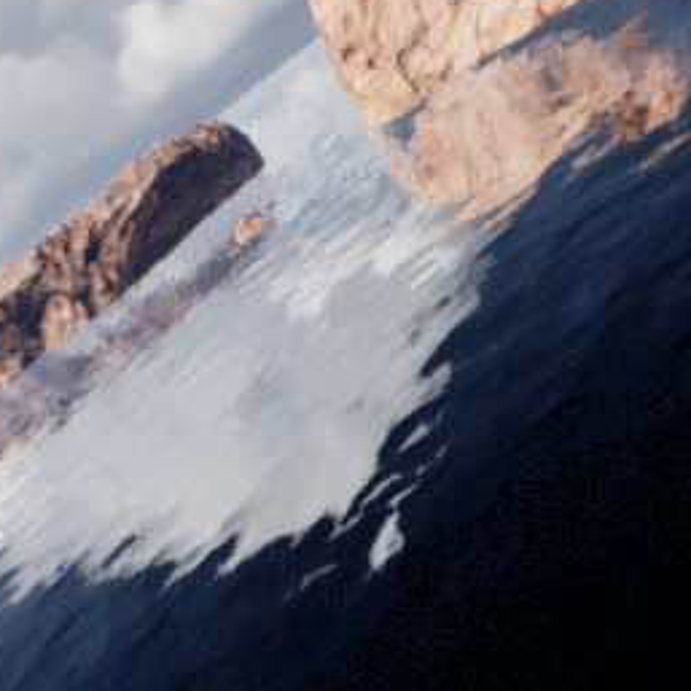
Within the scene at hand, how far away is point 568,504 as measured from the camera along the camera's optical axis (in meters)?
36.3

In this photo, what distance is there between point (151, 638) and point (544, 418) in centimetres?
2681

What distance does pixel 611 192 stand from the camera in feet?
205

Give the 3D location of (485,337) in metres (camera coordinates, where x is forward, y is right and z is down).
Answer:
(55.91, 9.04, -0.20)

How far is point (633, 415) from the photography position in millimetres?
38798

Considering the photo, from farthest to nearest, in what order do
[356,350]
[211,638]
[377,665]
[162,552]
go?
[356,350]
[162,552]
[211,638]
[377,665]

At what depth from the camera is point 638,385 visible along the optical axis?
40528mm

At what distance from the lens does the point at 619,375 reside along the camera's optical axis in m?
42.3

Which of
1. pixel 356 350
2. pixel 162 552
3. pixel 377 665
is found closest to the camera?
pixel 377 665

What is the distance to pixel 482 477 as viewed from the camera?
139 feet

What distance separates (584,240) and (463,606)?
3159cm

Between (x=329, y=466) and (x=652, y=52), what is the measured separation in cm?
5353

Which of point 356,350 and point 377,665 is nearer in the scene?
point 377,665

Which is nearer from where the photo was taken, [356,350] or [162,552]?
[162,552]

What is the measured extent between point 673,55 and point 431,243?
2650cm

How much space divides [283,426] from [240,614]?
825 inches

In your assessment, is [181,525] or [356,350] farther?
[356,350]

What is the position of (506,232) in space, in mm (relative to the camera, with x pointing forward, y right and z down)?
(69082, 12677, -8222)

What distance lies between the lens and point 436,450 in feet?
156

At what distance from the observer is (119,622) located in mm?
55169

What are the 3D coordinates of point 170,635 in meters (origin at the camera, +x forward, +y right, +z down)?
(49.31, -10.29, 17.15)

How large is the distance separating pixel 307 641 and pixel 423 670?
28.4 feet

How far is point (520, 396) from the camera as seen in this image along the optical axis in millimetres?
46765
